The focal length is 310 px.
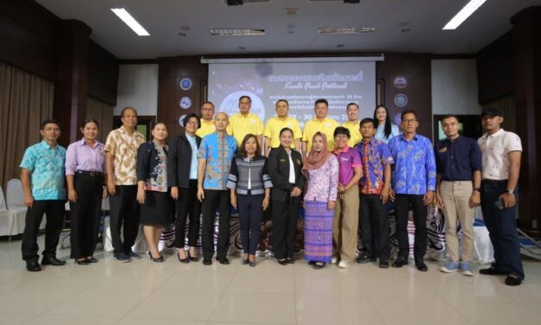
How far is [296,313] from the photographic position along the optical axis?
2.00m

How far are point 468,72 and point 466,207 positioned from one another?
20.0 ft

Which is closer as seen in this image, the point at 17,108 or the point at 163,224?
the point at 163,224

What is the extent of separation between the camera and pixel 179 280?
2.64 metres

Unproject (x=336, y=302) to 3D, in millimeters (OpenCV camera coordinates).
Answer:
(469, 1002, 2195)

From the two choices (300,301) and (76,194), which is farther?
(76,194)

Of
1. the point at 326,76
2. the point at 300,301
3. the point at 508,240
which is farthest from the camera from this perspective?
the point at 326,76

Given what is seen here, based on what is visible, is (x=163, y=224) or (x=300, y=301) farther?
(x=163, y=224)

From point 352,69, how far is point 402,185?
484 cm

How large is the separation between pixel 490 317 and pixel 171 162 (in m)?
2.92

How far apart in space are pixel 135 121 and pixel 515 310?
3.70m

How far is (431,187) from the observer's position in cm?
307

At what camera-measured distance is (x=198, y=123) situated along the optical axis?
11.2 feet

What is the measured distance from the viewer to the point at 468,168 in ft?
9.79

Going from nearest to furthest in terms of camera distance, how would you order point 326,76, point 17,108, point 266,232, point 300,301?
point 300,301 < point 266,232 < point 17,108 < point 326,76

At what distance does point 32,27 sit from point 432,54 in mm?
8407

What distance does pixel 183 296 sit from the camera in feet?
7.48

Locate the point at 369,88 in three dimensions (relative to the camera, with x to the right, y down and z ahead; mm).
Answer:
(2336, -1737, 7234)

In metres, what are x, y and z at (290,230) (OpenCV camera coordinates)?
(0.21, 0.71, 3.22)

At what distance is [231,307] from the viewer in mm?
2088

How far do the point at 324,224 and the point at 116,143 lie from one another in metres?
2.34

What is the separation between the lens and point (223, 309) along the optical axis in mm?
2055

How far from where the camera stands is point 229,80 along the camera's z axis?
7473 millimetres
